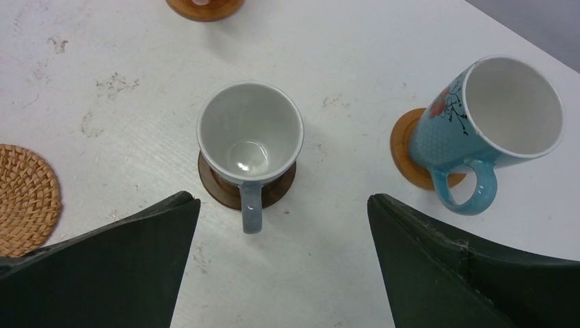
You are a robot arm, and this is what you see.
the dark brown coaster at (416, 173) horizontal side vs hand:
right
the dark brown coaster at (416, 173) approach-axis distance ahead of gripper:
10.3 cm
the light blue cup at (490, 126) lateral position vs fingertips:
17.6 cm to the right
